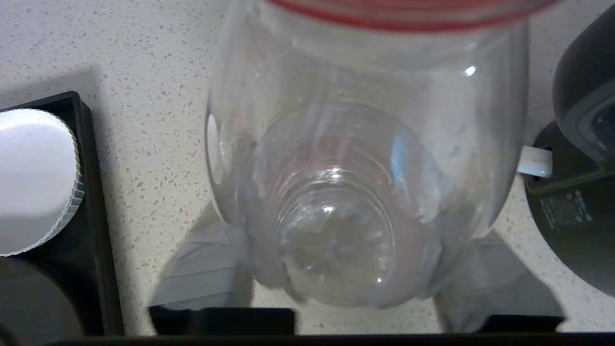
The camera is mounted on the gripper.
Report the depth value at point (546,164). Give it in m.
0.186
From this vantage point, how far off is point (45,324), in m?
0.163
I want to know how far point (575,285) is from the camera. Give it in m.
0.192
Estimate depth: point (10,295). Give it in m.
0.165
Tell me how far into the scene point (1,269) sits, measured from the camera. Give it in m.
0.168
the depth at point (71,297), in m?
0.171
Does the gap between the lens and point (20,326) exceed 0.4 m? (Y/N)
N
